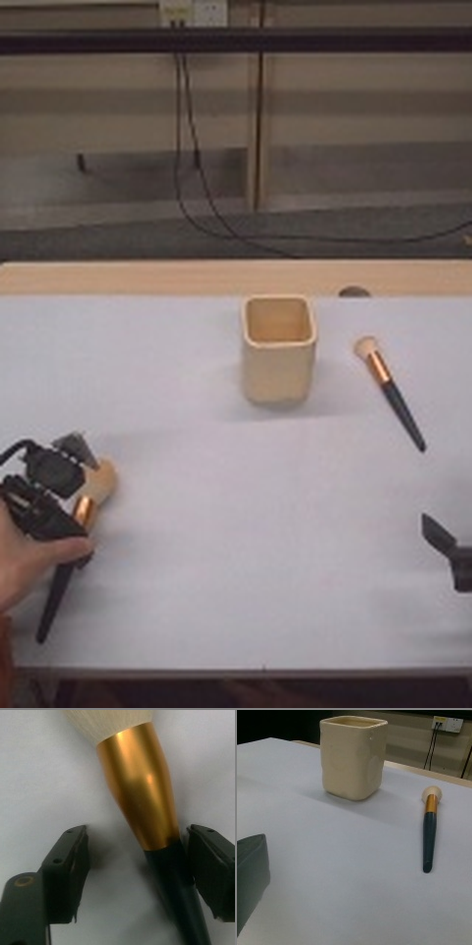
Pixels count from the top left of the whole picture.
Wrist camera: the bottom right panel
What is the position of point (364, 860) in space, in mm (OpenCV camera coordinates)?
(11, 35, 227)

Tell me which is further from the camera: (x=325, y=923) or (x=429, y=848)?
(x=429, y=848)

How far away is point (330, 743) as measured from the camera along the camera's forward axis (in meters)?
0.295

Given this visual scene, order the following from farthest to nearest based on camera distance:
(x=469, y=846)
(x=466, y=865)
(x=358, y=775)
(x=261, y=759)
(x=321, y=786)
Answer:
(x=261, y=759) > (x=321, y=786) > (x=358, y=775) > (x=469, y=846) > (x=466, y=865)

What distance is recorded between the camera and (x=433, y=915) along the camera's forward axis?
0.177m

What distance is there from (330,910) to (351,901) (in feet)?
0.063

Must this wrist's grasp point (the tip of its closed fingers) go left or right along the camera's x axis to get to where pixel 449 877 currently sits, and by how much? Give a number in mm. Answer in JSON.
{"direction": "right", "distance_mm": 86}

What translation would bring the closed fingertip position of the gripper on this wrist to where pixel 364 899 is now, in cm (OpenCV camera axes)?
(0.1, 5.7, 7.5)

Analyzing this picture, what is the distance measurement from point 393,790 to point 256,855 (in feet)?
1.046

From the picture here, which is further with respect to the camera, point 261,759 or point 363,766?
point 261,759

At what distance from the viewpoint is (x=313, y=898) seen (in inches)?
7.31

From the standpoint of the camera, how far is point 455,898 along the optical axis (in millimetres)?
191

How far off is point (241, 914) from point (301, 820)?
22.1cm

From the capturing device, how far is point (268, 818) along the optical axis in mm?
286

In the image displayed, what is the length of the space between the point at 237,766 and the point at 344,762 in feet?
0.898

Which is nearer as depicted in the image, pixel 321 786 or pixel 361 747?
pixel 361 747

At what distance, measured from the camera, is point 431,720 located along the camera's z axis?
4.389 ft

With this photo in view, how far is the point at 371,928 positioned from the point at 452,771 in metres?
1.492

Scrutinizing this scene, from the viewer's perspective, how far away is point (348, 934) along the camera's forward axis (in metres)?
0.161

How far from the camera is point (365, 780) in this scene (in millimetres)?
311

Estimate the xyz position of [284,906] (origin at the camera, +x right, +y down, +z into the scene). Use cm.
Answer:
(-5.9, 6.6, 17.8)

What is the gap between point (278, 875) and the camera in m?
0.205

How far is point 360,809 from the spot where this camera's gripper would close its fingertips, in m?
0.204

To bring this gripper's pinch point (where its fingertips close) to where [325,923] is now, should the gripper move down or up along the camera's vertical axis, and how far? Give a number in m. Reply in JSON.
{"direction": "down", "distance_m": 0.069}

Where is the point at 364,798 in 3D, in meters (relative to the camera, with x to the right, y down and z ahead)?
(0.016, -0.046, 0.341)

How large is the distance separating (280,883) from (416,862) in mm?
139

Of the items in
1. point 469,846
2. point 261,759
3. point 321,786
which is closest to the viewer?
point 469,846
